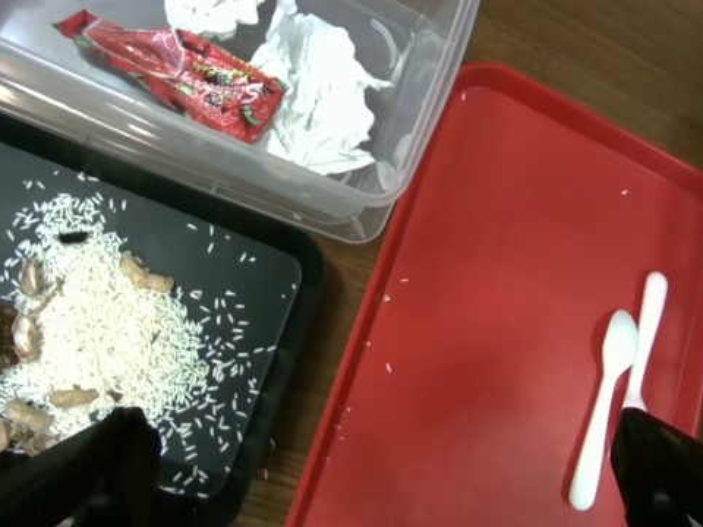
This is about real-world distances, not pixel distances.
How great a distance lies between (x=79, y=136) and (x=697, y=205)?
0.493 m

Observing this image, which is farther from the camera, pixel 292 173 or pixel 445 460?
pixel 445 460

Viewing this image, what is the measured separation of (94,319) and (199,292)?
62mm

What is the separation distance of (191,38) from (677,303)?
1.412ft

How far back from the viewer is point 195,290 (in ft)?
1.025

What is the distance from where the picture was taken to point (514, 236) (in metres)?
0.364

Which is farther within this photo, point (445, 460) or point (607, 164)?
point (607, 164)

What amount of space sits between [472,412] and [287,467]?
135 millimetres

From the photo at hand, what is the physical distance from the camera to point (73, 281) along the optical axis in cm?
29.8

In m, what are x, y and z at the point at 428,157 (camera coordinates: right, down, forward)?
(0.058, -0.080, 0.355)

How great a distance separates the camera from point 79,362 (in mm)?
292

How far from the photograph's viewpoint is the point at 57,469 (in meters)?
0.072

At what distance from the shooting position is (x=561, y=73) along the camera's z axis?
39.6cm

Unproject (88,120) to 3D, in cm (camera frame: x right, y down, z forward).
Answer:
(-16.0, -8.7, 30.1)

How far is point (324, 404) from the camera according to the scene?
322 mm

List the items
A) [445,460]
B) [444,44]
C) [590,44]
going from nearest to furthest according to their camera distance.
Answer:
[444,44] < [445,460] < [590,44]

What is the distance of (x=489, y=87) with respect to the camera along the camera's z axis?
14.68 inches

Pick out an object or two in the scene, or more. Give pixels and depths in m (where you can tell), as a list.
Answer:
- black bin [254, 251]: 0.323 m
- red wrapper [188, 66]: 0.308 m
- clear tub [415, 101]
